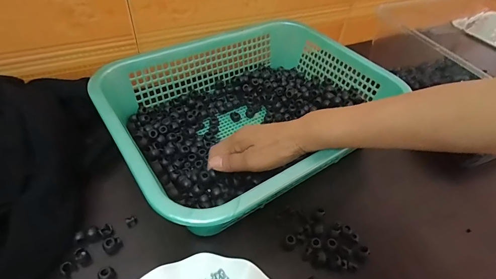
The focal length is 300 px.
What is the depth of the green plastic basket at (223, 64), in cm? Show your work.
Edges: (148, 204), (379, 66)
Real size ≈ 40.2 cm
Size in the image = sqrt((379 - 148)^2 + (204 - 66)^2) = 269 px
Depth = focal length * real size / size in the image = 300 * 40.2 / 269 = 44.8 cm
